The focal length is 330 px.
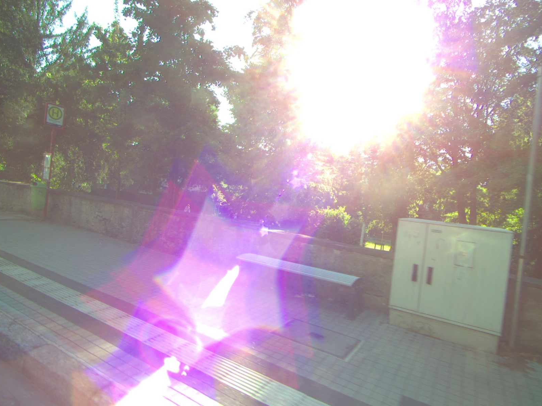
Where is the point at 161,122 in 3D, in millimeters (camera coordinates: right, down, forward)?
(-3239, -2286, 9907)

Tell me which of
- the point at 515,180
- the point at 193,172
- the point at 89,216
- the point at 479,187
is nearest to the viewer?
the point at 515,180

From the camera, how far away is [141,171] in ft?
30.3

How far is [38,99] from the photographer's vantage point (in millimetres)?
12581

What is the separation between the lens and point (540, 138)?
140 inches

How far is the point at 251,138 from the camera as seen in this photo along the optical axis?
60.3 feet

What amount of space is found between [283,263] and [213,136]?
7.45 metres

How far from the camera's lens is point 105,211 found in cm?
795

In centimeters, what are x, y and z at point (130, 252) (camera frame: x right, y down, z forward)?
(-274, 94, 650)

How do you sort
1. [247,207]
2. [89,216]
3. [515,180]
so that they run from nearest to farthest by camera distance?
[515,180], [89,216], [247,207]

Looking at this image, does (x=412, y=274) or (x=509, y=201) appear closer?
(x=412, y=274)

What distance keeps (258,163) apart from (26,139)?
11.6 meters

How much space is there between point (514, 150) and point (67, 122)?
42.7ft

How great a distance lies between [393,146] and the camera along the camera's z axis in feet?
21.8

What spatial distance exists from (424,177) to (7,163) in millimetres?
31433

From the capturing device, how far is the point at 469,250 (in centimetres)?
368

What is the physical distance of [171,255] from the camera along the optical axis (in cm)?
661

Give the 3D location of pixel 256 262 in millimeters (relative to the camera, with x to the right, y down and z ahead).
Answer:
(-207, 834, 4881)

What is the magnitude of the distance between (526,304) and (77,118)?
13.4 meters

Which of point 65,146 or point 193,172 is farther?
point 65,146

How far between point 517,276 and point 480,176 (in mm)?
4437

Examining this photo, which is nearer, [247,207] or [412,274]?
[412,274]

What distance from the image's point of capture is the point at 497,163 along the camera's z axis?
763 centimetres
